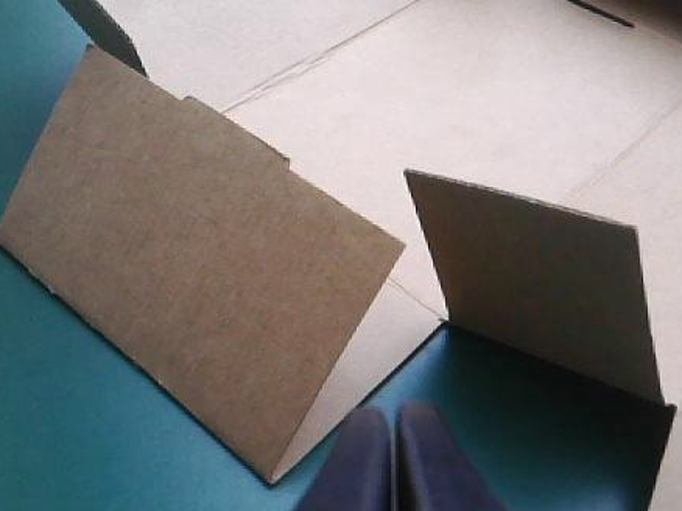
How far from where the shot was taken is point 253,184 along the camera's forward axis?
11.72 inches

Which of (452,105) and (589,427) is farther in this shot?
(452,105)

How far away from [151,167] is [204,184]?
2.9 centimetres

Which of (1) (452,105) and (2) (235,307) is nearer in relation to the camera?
(2) (235,307)

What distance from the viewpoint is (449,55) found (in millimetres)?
480

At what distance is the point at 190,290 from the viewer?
30.8 centimetres

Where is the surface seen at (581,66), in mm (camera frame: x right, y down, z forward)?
(149, -118, 473)

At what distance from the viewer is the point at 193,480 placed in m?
0.287

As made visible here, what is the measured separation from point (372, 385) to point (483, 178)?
14.2cm

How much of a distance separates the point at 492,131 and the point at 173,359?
22.2 cm

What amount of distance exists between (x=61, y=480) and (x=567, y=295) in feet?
0.641

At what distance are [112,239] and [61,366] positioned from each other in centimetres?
5.6

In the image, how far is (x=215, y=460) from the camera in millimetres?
293

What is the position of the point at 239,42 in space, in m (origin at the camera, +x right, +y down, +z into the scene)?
(-0.063, -0.132, 0.485)

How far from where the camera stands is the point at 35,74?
18.25 inches

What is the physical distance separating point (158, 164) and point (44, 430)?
0.369ft

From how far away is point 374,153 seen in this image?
0.415 meters

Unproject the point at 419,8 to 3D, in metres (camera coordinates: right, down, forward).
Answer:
(0.053, -0.166, 0.516)

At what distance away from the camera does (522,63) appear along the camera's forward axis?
18.70 inches

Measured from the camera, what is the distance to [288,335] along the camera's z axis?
0.285 m
